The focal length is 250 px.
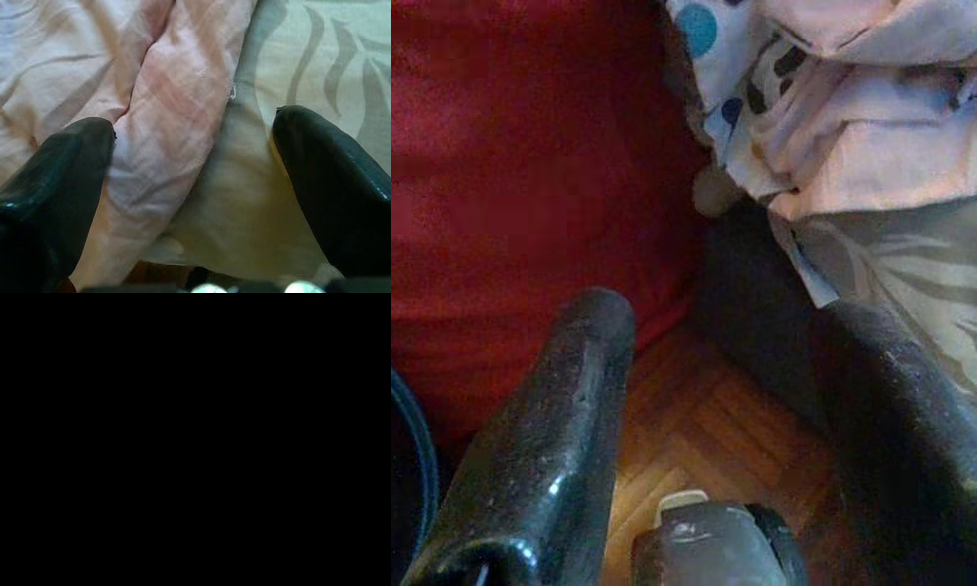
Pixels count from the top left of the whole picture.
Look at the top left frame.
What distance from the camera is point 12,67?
0.391 feet

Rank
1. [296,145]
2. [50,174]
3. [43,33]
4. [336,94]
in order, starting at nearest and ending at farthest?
1. [50,174]
2. [296,145]
3. [336,94]
4. [43,33]

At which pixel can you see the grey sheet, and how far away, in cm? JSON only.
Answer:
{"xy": [293, 67], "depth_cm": 11.0}

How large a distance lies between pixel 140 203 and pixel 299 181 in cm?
6.3

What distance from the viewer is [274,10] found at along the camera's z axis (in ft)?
0.39

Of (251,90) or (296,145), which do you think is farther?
(251,90)

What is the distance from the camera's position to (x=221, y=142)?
109 millimetres

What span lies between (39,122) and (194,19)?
86mm

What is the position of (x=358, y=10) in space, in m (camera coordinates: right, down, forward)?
(0.076, -0.062, 0.112)

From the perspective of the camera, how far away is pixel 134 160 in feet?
0.34

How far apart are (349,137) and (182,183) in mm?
62

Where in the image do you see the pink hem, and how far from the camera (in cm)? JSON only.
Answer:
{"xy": [164, 122], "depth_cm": 10.3}

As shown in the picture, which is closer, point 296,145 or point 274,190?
point 296,145

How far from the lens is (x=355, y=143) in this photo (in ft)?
0.22

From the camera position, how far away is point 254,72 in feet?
0.37

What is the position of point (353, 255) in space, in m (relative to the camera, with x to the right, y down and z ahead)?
(0.040, 0.028, 0.061)

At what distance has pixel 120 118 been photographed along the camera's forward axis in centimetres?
11.0

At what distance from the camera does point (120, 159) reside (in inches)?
4.08
